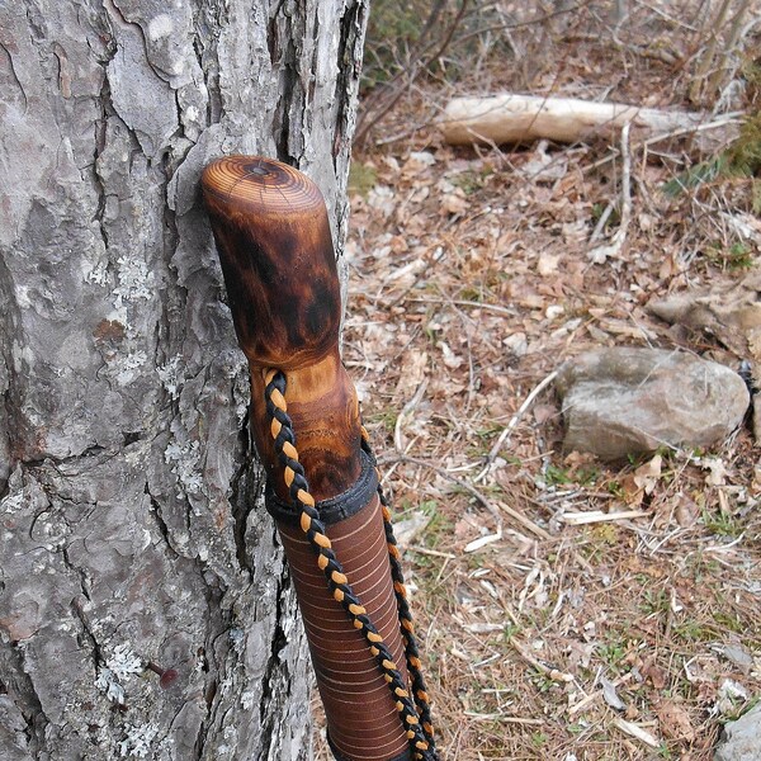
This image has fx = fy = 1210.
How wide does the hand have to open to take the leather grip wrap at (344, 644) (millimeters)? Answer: 39 mm.
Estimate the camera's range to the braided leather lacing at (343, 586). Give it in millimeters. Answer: 506 mm.
